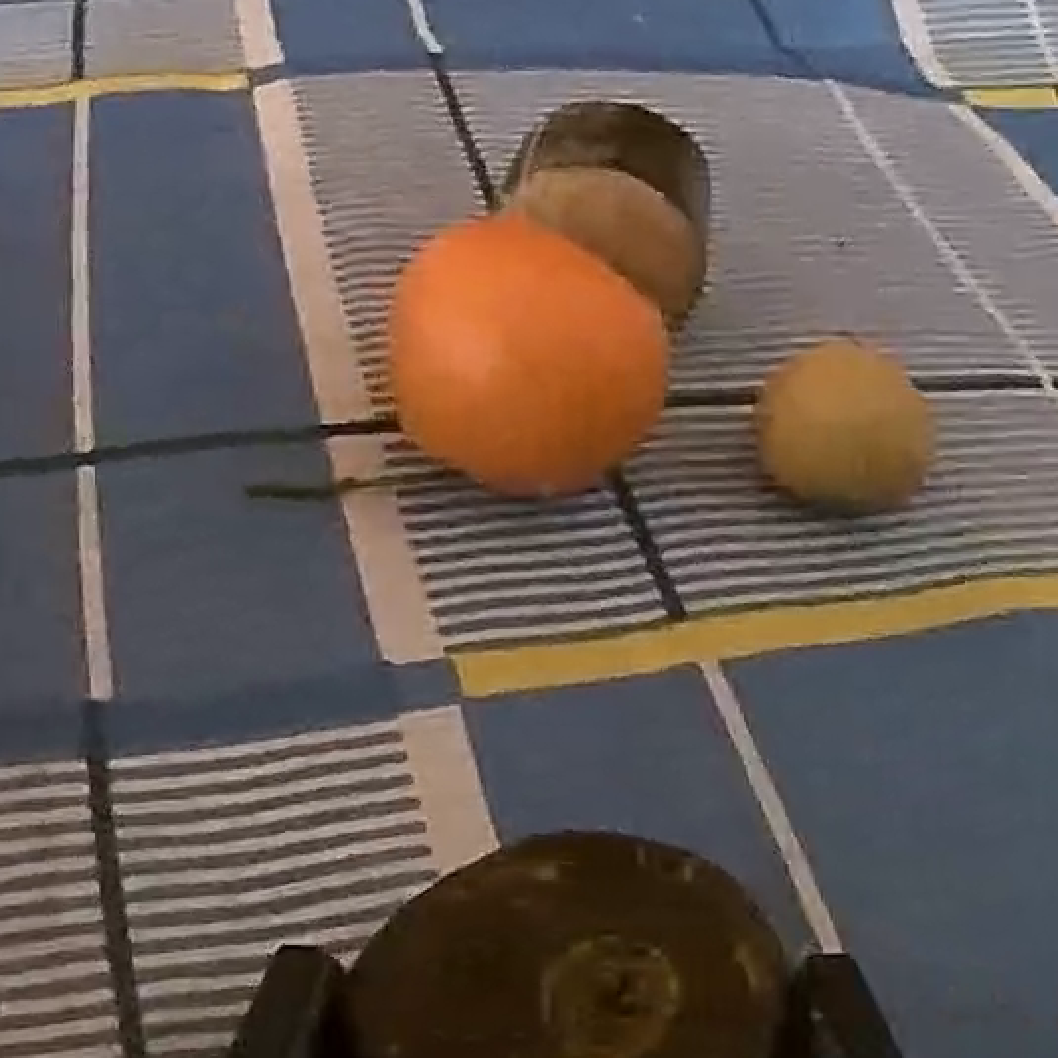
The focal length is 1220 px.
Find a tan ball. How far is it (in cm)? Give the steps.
Position in the image: (839, 412)
Edges: (845, 339), (845, 513)
Size in pixels = 513 − 339 = 174 px
Physical size ≈ 2.6 cm
Depth = focal length × physical size / size in pixels = 1220 × 2.6 / 174 = 18.2 cm
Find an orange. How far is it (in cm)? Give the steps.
Position in the image: (530, 366)
Edges: (396, 285), (643, 434)
Size in pixels = √((643 − 396)² + (434 − 285)²) = 288 px
Physical size ≈ 3.8 cm
Depth = focal length × physical size / size in pixels = 1220 × 3.8 / 288 = 16.1 cm
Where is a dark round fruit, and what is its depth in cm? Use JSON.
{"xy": [564, 1045], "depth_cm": 10.1}
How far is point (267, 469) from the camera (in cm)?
16.8
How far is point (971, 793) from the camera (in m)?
0.154
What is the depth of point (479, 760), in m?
0.146
